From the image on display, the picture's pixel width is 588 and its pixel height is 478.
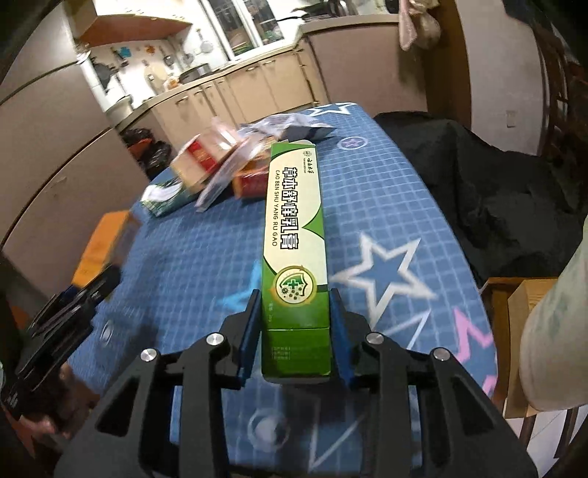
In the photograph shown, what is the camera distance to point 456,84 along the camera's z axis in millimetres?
553

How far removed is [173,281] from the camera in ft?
0.698

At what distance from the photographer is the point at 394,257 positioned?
0.151 m

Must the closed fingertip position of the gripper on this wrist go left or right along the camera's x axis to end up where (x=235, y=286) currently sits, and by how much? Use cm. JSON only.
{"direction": "left", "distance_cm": 5.3}

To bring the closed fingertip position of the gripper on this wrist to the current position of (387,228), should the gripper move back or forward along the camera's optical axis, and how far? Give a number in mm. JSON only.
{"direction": "forward", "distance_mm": 41}

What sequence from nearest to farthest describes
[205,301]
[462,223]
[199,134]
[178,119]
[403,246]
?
[403,246] < [205,301] < [199,134] < [462,223] < [178,119]

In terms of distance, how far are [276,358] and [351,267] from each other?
86 mm

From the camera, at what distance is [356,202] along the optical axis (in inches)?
7.96

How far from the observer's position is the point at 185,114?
108.2 cm

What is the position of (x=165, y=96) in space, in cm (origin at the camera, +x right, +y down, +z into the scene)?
(-73.8, -81.7, 90.0)

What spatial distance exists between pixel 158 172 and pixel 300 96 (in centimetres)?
182.7

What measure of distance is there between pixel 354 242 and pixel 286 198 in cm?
6.8

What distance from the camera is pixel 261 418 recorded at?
10.5cm

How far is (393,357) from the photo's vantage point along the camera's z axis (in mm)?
65

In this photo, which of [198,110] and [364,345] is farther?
[198,110]

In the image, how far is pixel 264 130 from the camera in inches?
13.26

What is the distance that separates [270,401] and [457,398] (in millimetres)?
107

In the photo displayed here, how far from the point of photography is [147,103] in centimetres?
77.1

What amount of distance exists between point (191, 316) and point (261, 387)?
9.3cm

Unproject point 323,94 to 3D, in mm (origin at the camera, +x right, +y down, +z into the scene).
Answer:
(127, -706, 905)

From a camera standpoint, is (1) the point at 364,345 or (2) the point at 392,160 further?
(2) the point at 392,160

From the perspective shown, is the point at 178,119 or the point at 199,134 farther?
the point at 178,119

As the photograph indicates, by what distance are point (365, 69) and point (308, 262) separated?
3.440 ft

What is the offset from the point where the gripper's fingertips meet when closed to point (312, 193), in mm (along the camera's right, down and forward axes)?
(9, -67, 9)

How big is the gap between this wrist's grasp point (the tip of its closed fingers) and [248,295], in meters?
0.058

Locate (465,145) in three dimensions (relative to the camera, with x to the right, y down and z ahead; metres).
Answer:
(0.558, -0.320, 0.536)

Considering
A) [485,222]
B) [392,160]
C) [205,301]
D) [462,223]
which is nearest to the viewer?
[205,301]
